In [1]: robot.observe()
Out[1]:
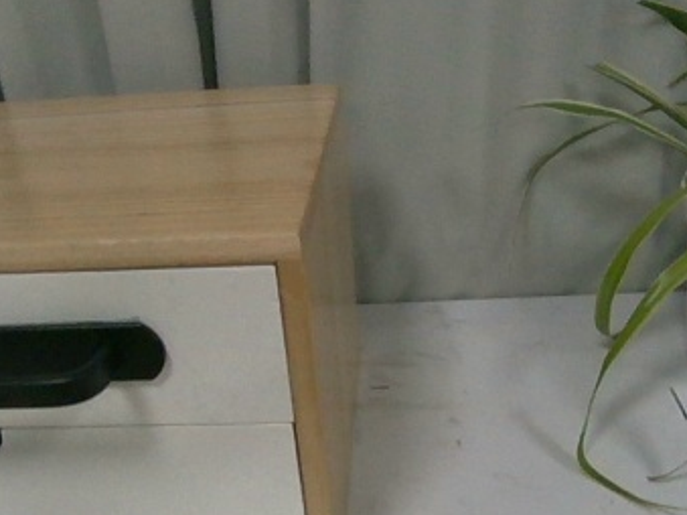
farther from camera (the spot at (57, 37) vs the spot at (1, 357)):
The spot at (57, 37)
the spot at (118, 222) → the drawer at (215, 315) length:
58 mm
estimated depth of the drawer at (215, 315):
332 mm
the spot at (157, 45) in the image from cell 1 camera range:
581 mm
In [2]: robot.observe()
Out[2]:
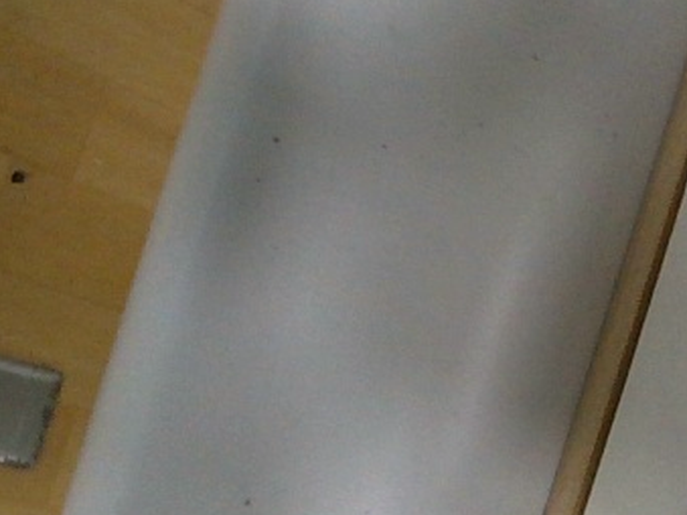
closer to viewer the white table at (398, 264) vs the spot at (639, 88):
The white table at (398, 264)
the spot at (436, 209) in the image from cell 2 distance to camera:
240 mm
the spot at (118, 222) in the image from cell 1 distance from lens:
342 mm
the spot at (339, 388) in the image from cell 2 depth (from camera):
225 mm
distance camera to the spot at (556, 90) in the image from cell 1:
606 mm
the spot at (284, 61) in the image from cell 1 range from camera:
594 mm
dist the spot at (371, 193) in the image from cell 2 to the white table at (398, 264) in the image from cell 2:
22 mm
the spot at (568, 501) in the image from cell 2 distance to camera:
260 mm
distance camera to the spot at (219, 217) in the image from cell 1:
340 mm
